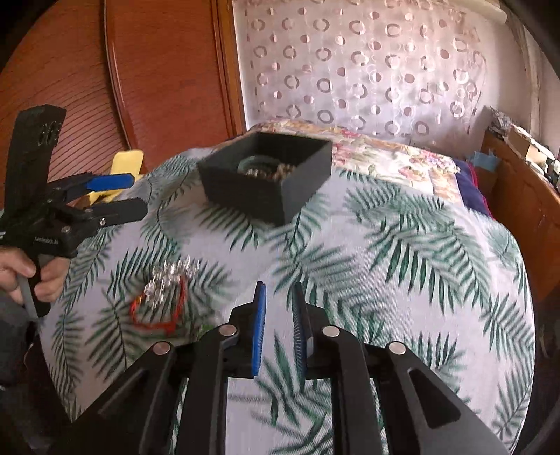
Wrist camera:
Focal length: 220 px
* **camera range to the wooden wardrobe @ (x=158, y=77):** 679 mm.
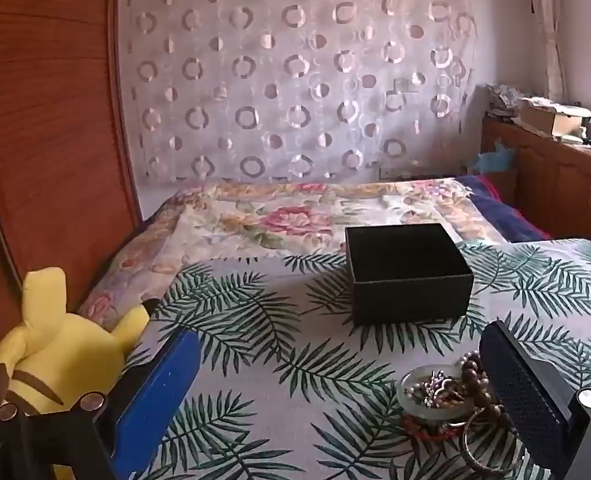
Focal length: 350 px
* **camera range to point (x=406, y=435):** 234 mm.
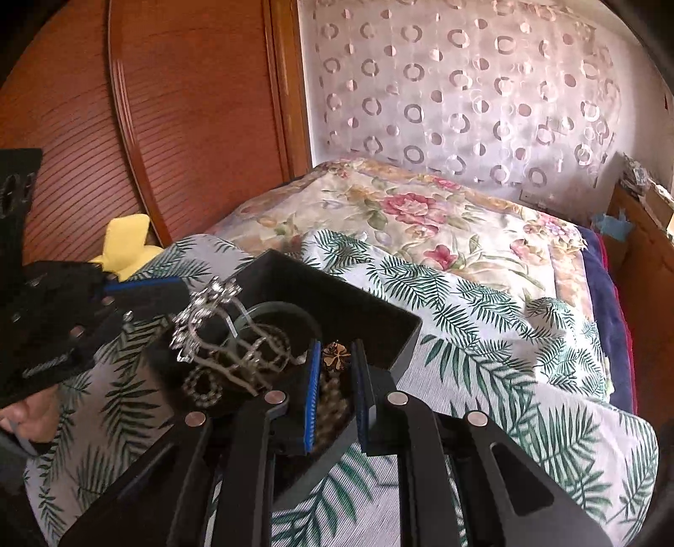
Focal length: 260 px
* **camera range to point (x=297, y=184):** 1061 mm.
